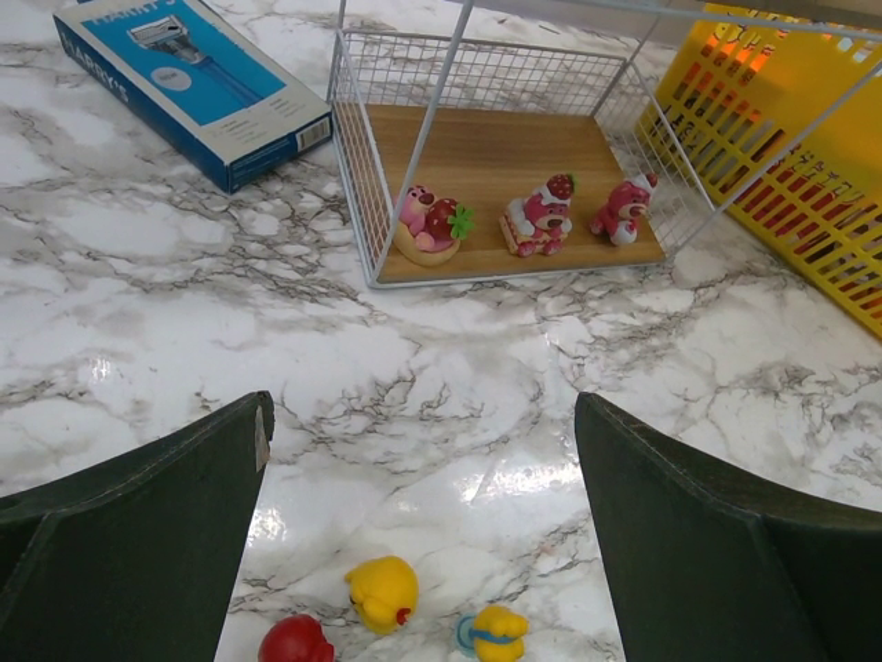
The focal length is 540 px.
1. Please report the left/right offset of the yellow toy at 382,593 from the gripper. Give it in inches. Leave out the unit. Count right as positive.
-1.0
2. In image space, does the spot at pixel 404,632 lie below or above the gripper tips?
below
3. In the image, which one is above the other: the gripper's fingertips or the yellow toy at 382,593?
the gripper's fingertips
